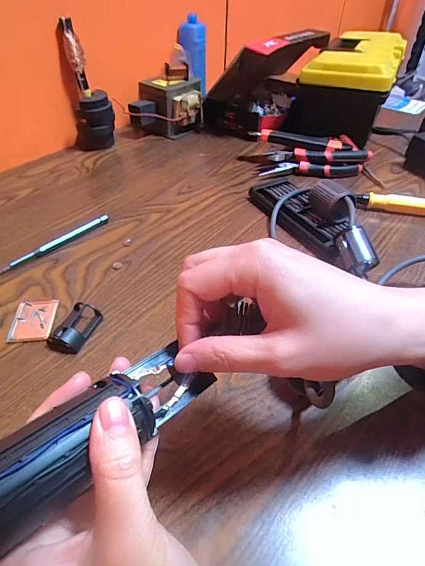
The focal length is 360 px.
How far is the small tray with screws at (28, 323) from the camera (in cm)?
33.3
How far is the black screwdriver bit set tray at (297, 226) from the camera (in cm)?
46.5
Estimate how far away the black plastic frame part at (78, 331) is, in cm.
32.1
